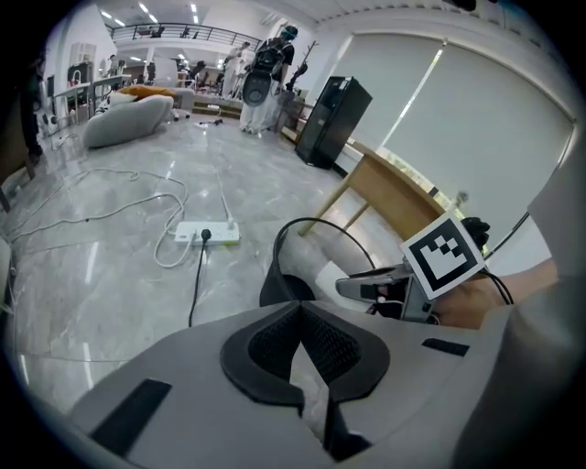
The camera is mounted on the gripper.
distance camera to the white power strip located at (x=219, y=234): 18in
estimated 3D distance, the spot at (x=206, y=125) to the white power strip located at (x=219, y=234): 74in
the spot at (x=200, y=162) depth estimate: 29in
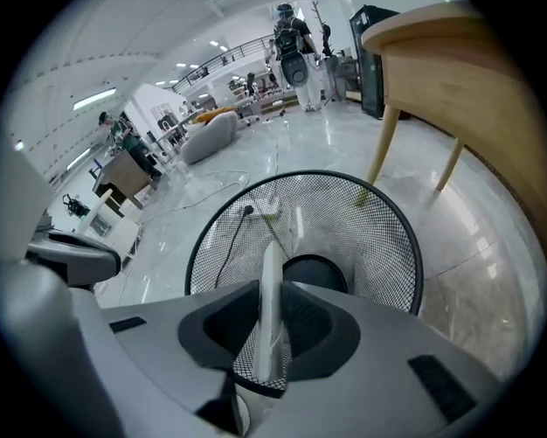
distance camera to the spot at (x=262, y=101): 102in
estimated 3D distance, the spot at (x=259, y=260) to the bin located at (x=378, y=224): 15in
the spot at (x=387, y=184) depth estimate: 17in
